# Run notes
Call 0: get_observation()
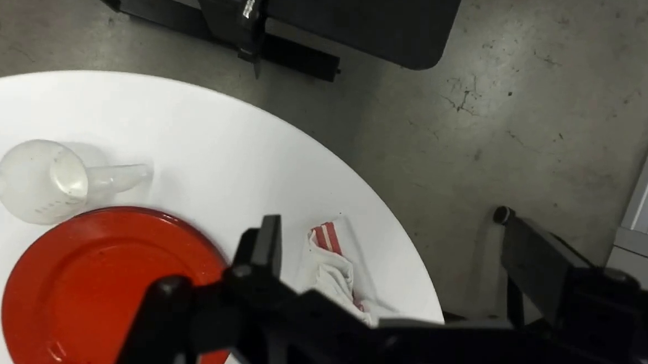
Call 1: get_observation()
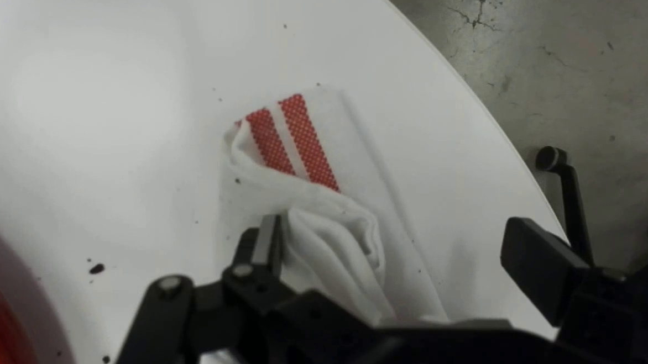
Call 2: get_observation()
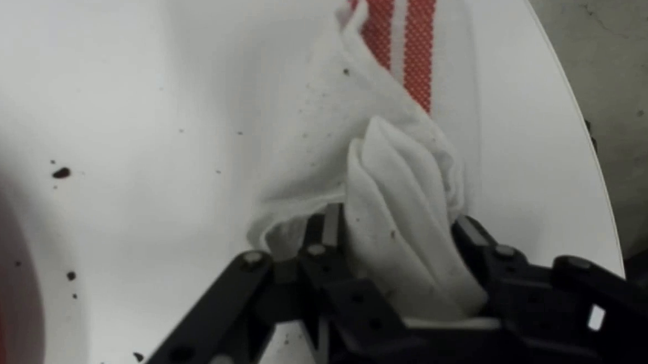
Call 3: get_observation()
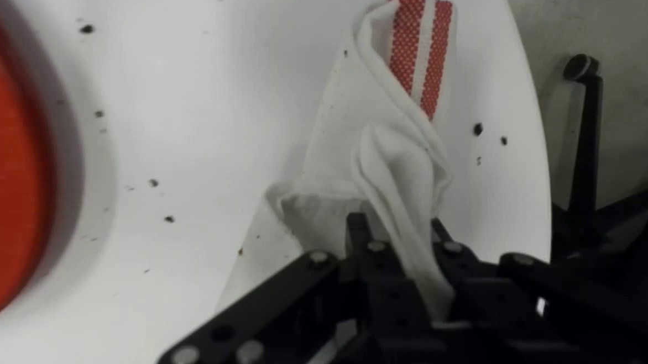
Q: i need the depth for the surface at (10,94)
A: Approx. 17.7 cm.
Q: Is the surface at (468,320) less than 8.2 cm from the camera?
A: No.
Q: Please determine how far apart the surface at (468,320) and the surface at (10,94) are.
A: Approx. 20.5 cm.
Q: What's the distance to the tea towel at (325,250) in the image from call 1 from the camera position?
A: Approx. 17.0 cm.
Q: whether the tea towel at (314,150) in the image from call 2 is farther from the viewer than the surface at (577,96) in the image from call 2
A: No.
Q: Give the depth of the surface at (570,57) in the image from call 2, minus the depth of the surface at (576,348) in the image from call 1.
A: 85.7 cm.
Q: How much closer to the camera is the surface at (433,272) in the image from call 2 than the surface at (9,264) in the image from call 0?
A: 32.8 cm.
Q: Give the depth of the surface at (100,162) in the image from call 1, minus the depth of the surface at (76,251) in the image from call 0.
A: -28.6 cm.
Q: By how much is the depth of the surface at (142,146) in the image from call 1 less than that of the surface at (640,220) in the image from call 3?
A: 77.6 cm.
